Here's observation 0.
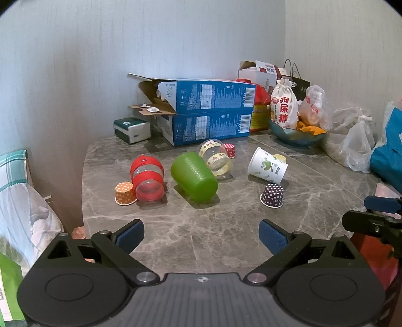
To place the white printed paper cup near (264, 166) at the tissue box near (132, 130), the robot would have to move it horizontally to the left in the image.
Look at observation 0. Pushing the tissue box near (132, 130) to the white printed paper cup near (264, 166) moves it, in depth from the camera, closer
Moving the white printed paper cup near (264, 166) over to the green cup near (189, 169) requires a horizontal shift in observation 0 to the left.
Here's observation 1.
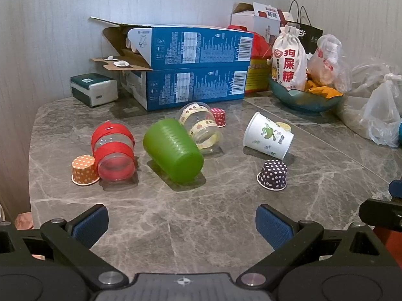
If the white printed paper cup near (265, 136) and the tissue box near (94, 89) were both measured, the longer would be the tissue box.
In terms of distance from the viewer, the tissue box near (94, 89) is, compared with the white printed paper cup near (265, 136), farther.
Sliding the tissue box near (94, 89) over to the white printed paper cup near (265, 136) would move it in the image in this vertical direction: down.
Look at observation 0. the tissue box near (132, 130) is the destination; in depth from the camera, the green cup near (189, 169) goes farther
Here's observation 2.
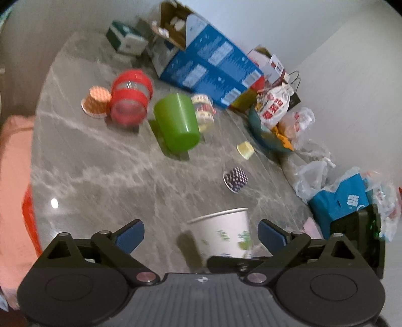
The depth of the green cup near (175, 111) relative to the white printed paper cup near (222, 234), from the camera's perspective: farther.
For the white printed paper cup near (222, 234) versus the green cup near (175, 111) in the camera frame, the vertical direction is down.
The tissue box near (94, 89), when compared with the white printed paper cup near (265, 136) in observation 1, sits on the left.
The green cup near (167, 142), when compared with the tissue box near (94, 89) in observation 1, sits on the right.
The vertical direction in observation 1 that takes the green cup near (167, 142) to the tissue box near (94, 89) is up.
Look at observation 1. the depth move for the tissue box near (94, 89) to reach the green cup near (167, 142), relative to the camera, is closer
